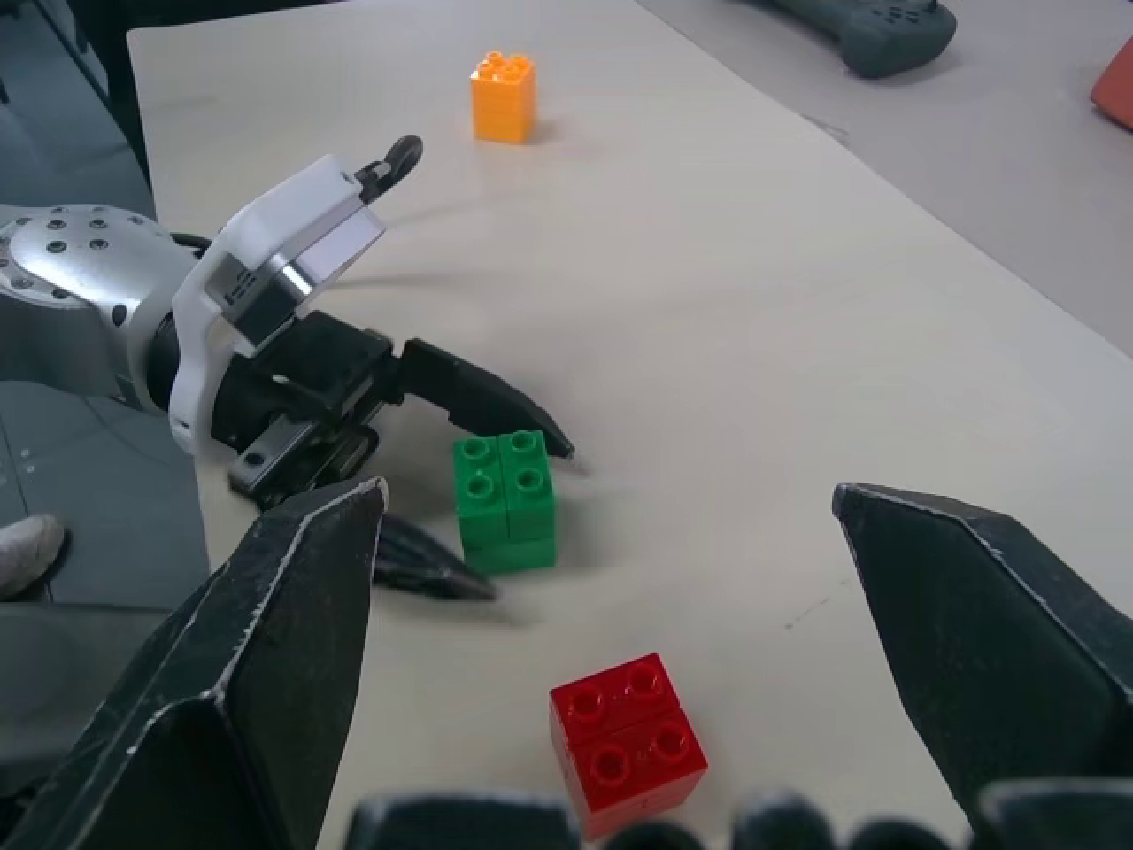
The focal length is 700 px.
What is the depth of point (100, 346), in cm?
23.4
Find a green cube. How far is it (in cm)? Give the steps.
Location: (482, 505)
Edge pixels: (472, 440), (486, 545)
Apparent size = √((486 - 472)² + (545 - 440)²) = 106 px
Actual size ≈ 3.5 cm
Distance from the camera = focal length × actual size / apparent size = 700 × 3.5 / 106 = 23.1 cm
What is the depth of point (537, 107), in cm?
46.0
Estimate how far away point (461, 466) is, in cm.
22.9
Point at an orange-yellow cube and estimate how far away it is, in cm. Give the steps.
Location: (501, 80)
Edge pixels: (503, 57), (503, 140)
Apparent size = 140 - 57 = 83 px
Actual size ≈ 4.7 cm
Distance from the camera = focal length × actual size / apparent size = 700 × 4.7 / 83 = 39.6 cm
